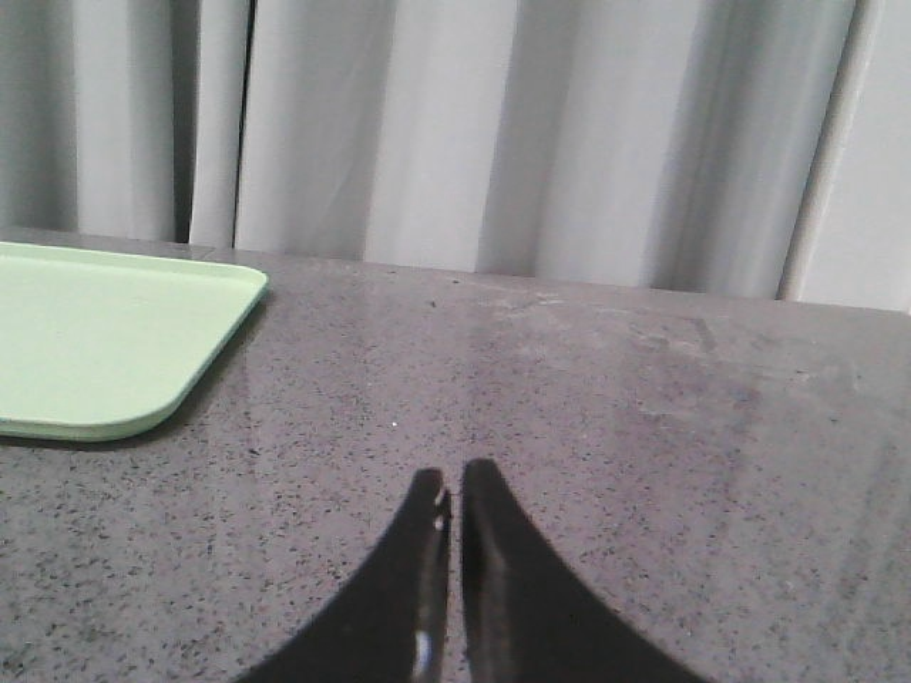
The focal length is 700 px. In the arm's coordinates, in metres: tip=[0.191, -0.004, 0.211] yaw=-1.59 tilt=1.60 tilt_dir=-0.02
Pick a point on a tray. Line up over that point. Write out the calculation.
Tray: pixel (108, 335)
Where the gripper would land: below the picture
Offset right in the picture ≈ -0.210 m
Offset up in the picture ≈ 0.302 m
Picture right, in the arm's axes = (cos(yaw), sin(yaw)) = (cos(-1.59), sin(-1.59)) = (-0.019, -1.000)
Picture up, in the arm's axes = (-sin(yaw), cos(yaw)) = (1.000, -0.019)
Move = offset right * picture right + offset up * picture up = -0.210 * (-0.019, -1.000) + 0.302 * (1.000, -0.019) = (0.306, 0.204) m
New position = tip + move = (0.191, -0.004) + (0.306, 0.204) = (0.497, 0.200) m
Length of the move = sqrt(0.306^2 + 0.204^2) = 0.368 m
Already lined up (within 0.02 m)? 0.368 >= 0.02, so no
